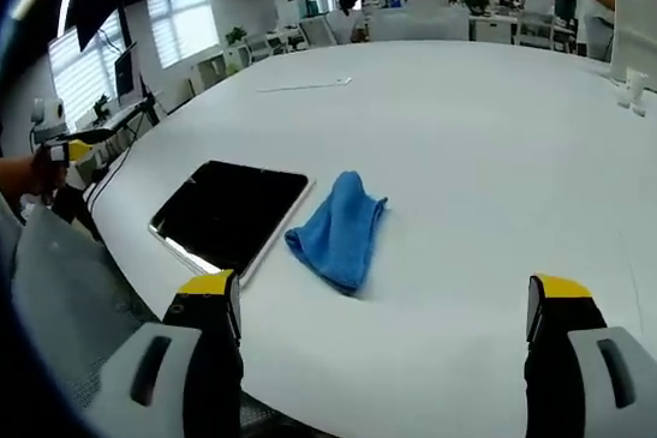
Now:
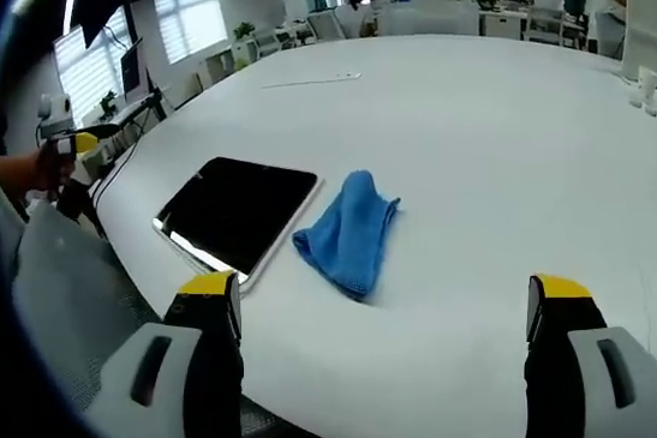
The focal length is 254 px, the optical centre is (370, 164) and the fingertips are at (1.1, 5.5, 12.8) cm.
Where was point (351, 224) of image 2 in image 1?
[341, 222]
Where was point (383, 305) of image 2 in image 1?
[375, 299]
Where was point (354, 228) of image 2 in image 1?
[345, 226]
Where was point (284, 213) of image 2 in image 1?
[276, 213]
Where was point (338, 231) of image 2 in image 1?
[328, 229]
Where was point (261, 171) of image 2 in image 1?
[257, 174]
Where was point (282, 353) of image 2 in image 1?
[281, 353]
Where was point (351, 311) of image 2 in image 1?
[343, 307]
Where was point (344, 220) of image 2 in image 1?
[334, 218]
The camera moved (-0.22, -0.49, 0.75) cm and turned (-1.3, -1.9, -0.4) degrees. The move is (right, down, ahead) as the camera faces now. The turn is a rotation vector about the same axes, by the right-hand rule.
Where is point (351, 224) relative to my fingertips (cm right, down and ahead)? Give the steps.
Same point in image 1: (341, 222)
Lens distortion: small
Corrected for the turn = (341, 222) rotated by (1.3, 1.9, 0.4) degrees = (349, 216)
Disparity in y = 216 - 224 = -8 px, too small to triangulate
Depth: about 20.3 cm
Right of the camera = (x - centre x) * depth / focal length = (351 - 370) * 20.3 / 254 = -1.5 cm
Down from the camera = (y - centre y) * depth / focal length = (224 - 164) * 20.3 / 254 = 4.8 cm
Offset = (right, down, depth) - fingertips = (-1.5, 4.8, 20.3) - (1.1, 5.5, 12.8) = (-2.6, -0.7, 7.5) cm
Between the fingers? no
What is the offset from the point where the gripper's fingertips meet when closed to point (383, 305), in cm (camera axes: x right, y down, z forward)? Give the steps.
Same point in image 1: (375, 299)
Lens distortion: too large to triangulate
Depth: about 16.1 cm
Right of the camera: about 1.0 cm
Down from the camera: about 10.1 cm
Offset = (right, down, depth) - fingertips = (1.0, 10.1, 16.1) - (1.1, 5.5, 12.8) = (-0.1, 4.6, 3.3) cm
Between the fingers? no
